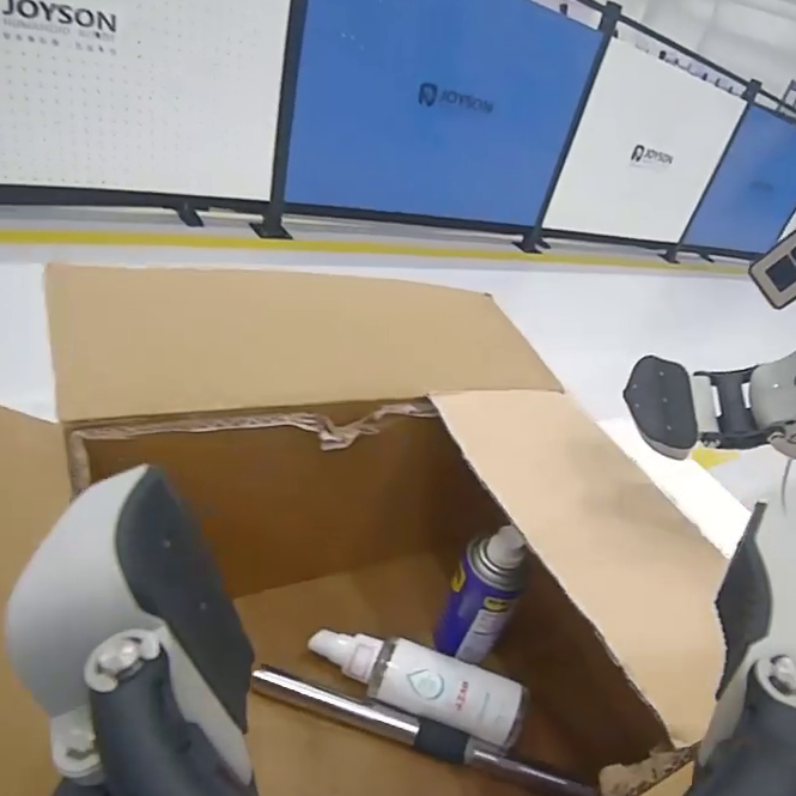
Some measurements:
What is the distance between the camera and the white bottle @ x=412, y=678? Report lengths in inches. 13.8 inches
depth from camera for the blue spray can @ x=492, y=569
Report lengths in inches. 13.5 inches
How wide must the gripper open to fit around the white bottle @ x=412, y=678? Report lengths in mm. 39 millimetres
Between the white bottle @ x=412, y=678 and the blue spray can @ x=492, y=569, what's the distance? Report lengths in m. 0.085 metres
